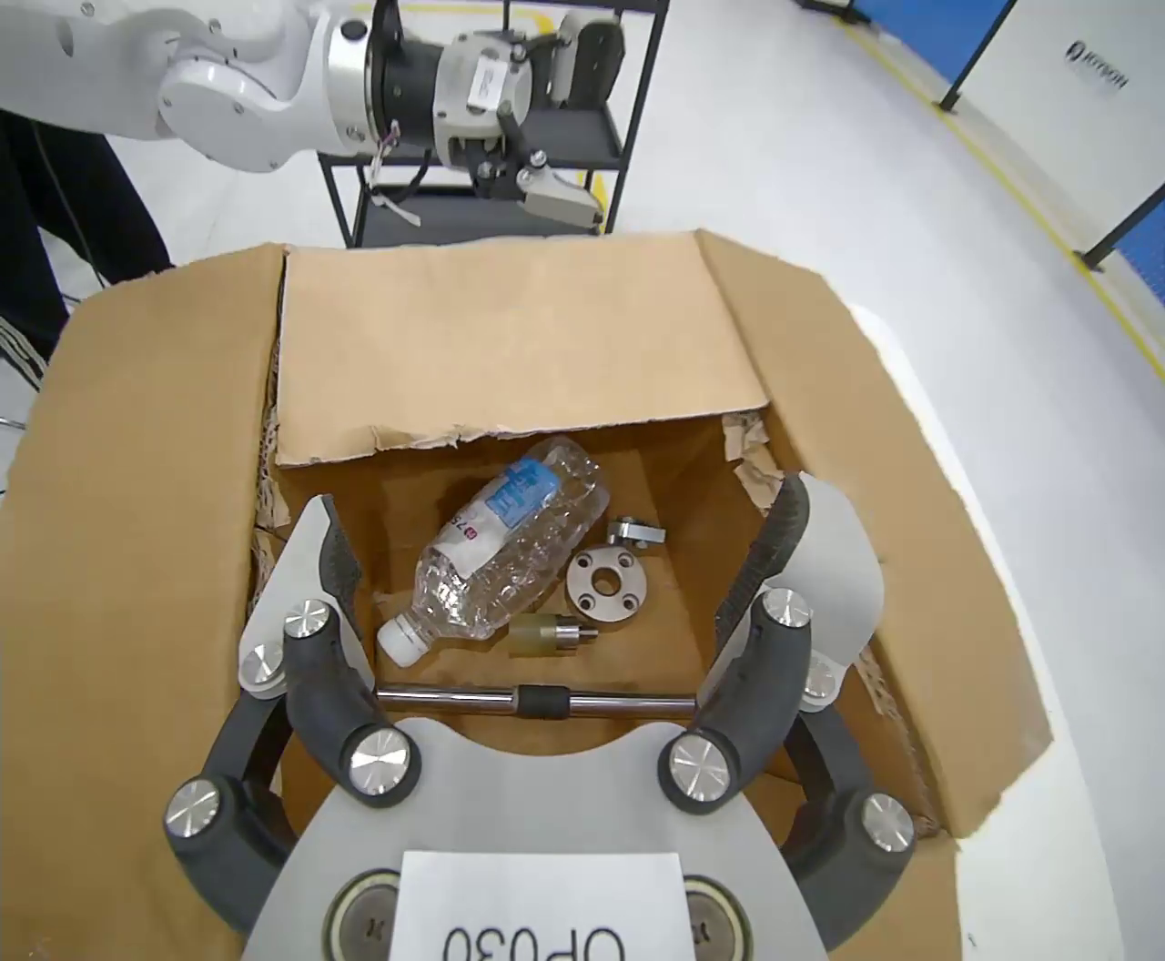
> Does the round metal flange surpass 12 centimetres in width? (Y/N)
N
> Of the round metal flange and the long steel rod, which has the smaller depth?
long steel rod
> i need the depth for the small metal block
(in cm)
32.5
